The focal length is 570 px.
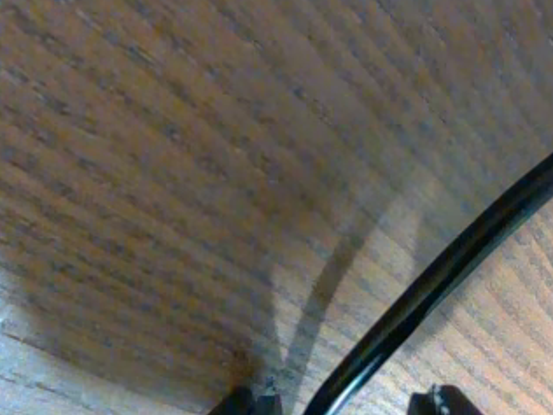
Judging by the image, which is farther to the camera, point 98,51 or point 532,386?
point 532,386

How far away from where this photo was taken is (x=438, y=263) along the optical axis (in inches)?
3.55

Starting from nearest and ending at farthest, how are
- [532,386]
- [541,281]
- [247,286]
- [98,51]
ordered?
1. [98,51]
2. [247,286]
3. [541,281]
4. [532,386]

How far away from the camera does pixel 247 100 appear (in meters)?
0.067

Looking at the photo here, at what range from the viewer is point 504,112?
0.263ft

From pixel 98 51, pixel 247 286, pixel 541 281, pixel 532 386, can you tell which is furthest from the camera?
pixel 532 386

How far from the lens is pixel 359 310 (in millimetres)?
92

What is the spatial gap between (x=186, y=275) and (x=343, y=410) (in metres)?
0.046

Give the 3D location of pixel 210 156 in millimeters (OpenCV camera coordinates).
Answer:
(-8, -6, 69)

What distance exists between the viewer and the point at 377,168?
7.8 centimetres

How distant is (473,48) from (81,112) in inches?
1.92

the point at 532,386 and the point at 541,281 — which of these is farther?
the point at 532,386

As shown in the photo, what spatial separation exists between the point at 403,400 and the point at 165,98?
7.7cm

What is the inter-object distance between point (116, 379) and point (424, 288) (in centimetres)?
4.8

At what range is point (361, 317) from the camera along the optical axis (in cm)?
9.3

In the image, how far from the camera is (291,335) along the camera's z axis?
0.293 ft

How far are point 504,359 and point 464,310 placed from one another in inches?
0.92

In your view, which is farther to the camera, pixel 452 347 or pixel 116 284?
pixel 452 347

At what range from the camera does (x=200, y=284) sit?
0.079 m

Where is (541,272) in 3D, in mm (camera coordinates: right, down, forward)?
(51, 12, 103)

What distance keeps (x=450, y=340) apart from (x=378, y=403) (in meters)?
0.018

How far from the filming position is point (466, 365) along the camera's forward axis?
0.111 meters

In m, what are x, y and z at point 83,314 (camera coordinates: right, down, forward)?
(-0.024, 0.014, 0.075)
